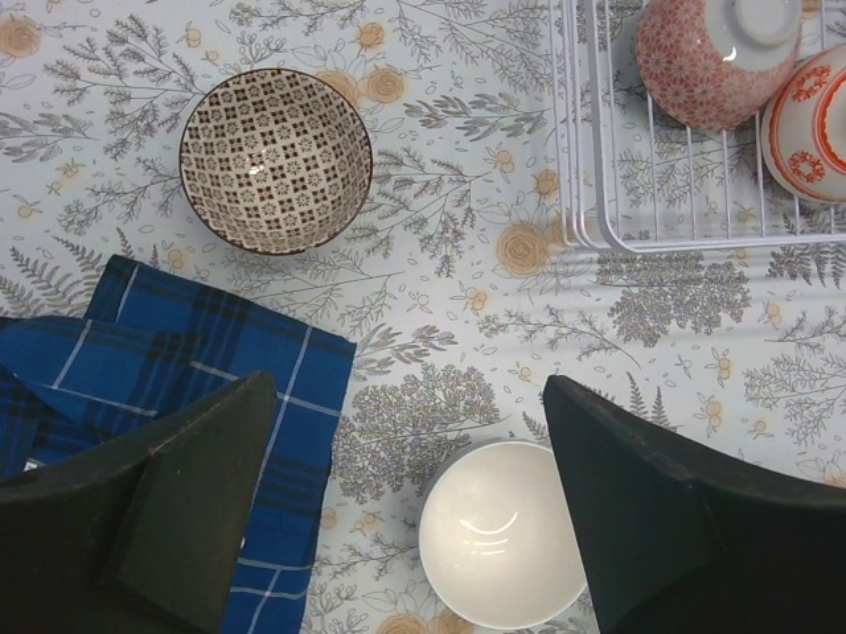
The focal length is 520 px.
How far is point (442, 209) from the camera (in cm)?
38.9
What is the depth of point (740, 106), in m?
0.360
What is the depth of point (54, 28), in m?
0.364
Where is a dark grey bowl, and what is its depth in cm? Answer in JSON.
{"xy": [275, 160], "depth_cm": 36.7}
